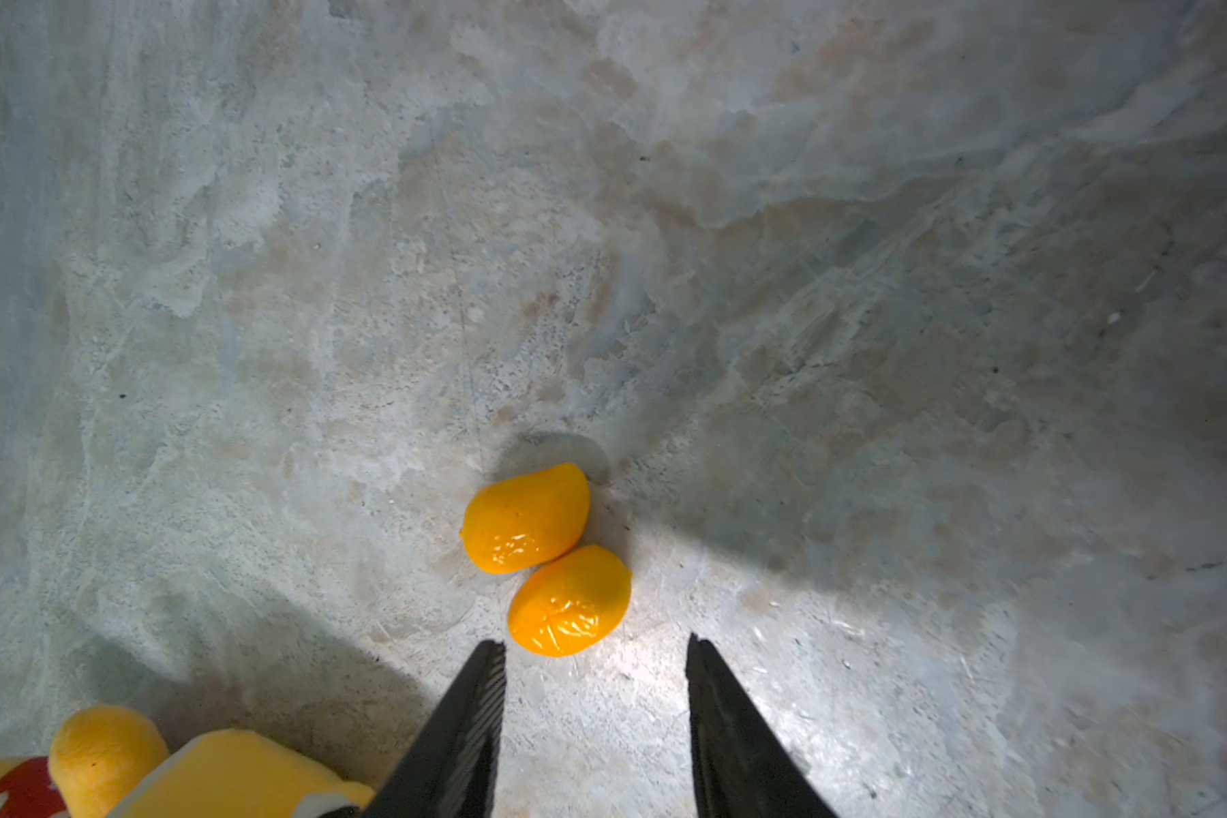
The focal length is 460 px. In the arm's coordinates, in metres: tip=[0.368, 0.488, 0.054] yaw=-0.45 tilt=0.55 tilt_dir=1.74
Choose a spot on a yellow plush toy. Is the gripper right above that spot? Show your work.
Yellow plush toy: at (106, 771)
Going straight down, the gripper lands at: (618, 609)
Gap right in the picture ≈ -0.181 m
Gap up in the picture ≈ -0.072 m
Picture right, in the arm's axes = (cos(yaw), sin(yaw)) = (cos(-0.45), sin(-0.45)) = (0.900, -0.435)
Picture up, in the arm's axes = (-sin(yaw), cos(yaw)) = (0.435, 0.900)
Move = gap right · picture right + gap up · picture up = -0.181 · (0.900, -0.435) + (-0.072) · (0.435, 0.900) = (-0.194, 0.014) m
Target = tip + move = (0.368, 0.488) + (-0.194, 0.014) = (0.174, 0.502) m
Distance to move = √((-0.194)² + 0.014²) = 0.195 m
Lined up (within 0.02 m)? 0.195 ≥ 0.02, so no
